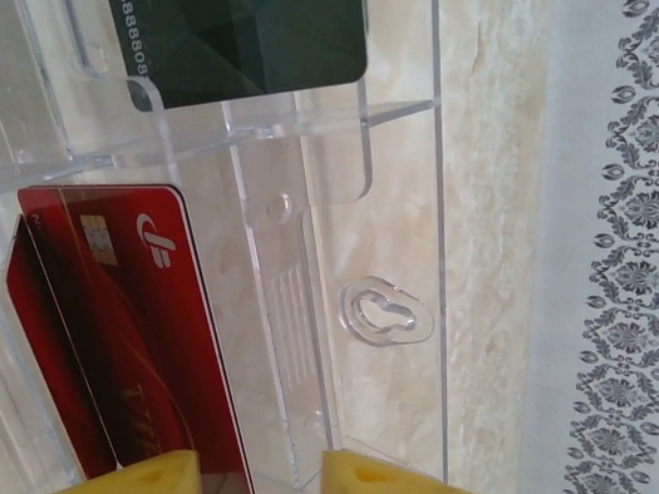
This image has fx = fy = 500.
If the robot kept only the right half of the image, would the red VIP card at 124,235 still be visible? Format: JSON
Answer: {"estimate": "no"}
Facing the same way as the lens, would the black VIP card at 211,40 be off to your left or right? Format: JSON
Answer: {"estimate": "left"}
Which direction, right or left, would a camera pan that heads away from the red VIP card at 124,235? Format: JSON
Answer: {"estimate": "right"}
